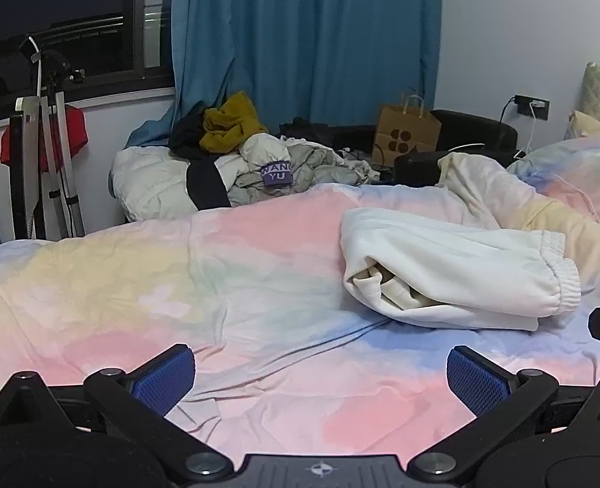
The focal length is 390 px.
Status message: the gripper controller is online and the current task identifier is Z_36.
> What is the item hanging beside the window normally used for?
Blocking light and providing privacy
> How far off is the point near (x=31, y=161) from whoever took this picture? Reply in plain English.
97.3cm, roughly.
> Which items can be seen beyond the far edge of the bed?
Clothes, a paper bag, a curtain, a window
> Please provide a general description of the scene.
The photo shows a bedroom in which a bed with a pastel, multicoloured cover fills much of the view, with a folded white garment lying on it. Behind the bed are a pile of clothes, a paper bag and a curtain beside a dark window. Parts of a black gripper with blue pads are visible along the bottom edge.
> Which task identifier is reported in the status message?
The reported task identifier is Z_36.
